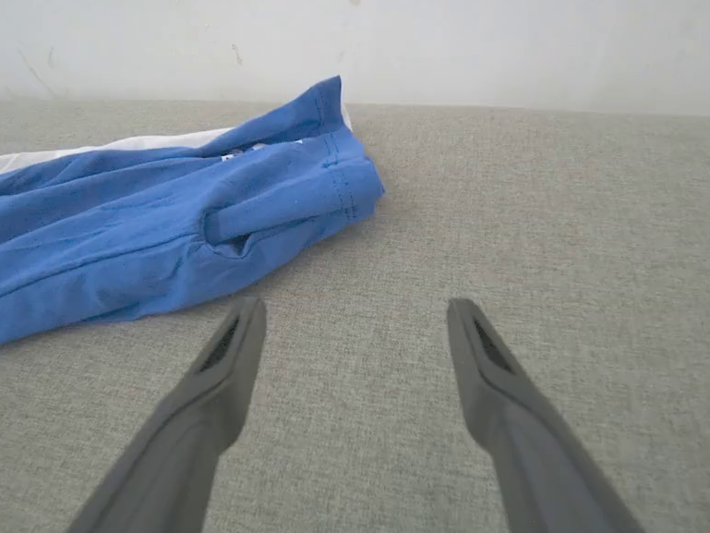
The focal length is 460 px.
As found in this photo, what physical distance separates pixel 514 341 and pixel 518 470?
0.117m

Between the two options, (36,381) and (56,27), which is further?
(56,27)

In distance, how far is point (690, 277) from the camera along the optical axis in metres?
0.198

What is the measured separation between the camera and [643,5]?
13.72 inches

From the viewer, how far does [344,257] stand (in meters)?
0.221

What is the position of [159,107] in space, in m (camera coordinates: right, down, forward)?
(-0.163, -0.133, 0.384)

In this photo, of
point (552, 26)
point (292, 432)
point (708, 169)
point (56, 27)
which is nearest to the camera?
point (292, 432)

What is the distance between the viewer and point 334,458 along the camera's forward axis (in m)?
0.154

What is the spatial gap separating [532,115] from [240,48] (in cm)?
29.1

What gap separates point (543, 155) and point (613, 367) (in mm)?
150

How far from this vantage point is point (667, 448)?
0.148 metres

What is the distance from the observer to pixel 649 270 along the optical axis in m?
0.203

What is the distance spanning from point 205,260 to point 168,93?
0.403m

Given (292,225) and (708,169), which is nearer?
(292,225)

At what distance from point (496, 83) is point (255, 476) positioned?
39.6cm

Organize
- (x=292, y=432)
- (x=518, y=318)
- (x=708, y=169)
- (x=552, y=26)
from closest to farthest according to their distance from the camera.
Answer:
(x=292, y=432)
(x=518, y=318)
(x=708, y=169)
(x=552, y=26)

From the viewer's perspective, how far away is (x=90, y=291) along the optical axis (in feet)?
0.622

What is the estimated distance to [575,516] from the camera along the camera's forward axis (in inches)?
2.31

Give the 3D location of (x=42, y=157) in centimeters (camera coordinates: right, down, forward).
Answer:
(-18.9, -6.6, 27.5)

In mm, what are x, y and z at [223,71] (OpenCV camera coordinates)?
(-136, -202, 477)

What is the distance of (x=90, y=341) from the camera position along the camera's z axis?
0.196 m

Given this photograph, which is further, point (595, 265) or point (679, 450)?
point (595, 265)

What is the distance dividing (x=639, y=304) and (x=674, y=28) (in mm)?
294
